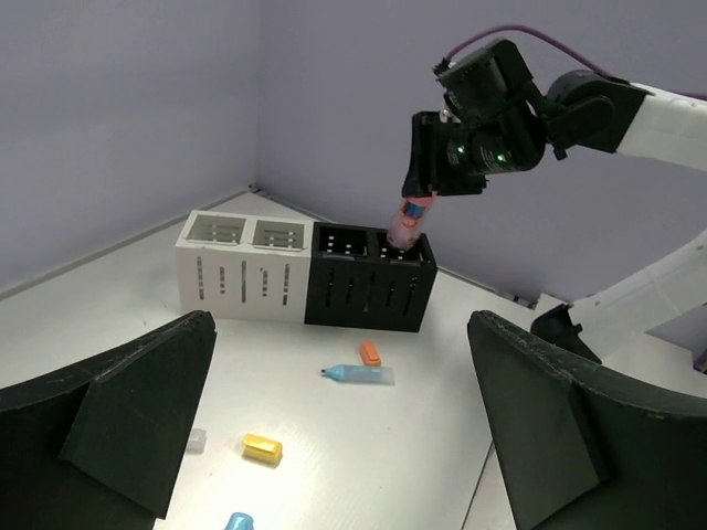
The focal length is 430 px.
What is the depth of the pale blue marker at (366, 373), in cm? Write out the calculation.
True size ≈ 10.4 cm
Opposite edges: (320, 372), (393, 375)
Size in pixels = √((393 - 320)² + (375 - 372)²) = 73 px
Depth = focal length × true size / size in pixels = 430 × 10.4 / 73 = 61.3 cm
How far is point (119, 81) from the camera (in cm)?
69.8
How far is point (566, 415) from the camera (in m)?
0.08
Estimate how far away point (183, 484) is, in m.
0.45
